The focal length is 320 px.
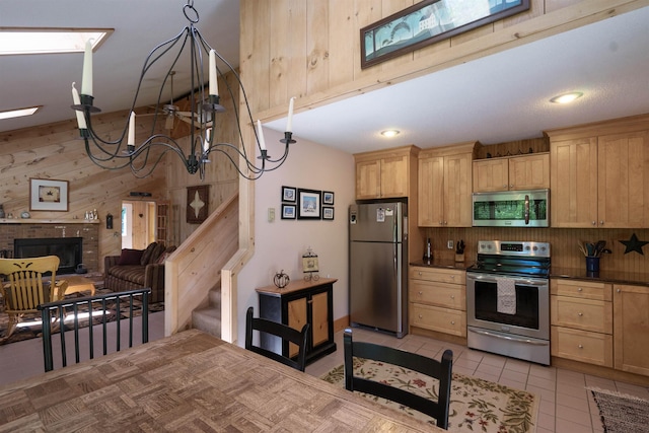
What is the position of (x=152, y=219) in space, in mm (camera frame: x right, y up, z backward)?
(-5162, -91, -9727)

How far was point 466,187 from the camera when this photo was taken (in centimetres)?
400

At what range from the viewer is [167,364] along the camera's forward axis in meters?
1.46

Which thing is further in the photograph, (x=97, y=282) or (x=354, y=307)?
(x=97, y=282)

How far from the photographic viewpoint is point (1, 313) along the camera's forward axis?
4.97 m

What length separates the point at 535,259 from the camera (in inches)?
146

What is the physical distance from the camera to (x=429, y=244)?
175 inches

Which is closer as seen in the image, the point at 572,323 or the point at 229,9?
the point at 572,323

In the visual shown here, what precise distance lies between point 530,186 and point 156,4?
4.16 m

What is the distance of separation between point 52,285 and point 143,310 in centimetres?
307

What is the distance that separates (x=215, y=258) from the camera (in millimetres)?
3941

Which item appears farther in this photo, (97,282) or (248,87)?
(97,282)

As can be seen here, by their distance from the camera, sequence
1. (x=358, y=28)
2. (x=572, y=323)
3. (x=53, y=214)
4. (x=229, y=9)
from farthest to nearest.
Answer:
(x=53, y=214) > (x=229, y=9) > (x=572, y=323) > (x=358, y=28)

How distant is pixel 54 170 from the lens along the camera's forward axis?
23.2 ft

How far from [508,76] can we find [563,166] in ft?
5.91

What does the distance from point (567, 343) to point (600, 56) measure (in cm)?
257

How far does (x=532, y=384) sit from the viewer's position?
2867 mm

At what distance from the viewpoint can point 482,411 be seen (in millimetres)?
2455

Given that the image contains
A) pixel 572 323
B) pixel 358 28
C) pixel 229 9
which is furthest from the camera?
pixel 229 9

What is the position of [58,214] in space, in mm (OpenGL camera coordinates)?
(-5888, 45, -7164)

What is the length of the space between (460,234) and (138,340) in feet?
13.9

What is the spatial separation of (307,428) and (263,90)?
2831 millimetres

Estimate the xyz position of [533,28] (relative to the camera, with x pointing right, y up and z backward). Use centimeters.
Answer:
(111, 99, -172)
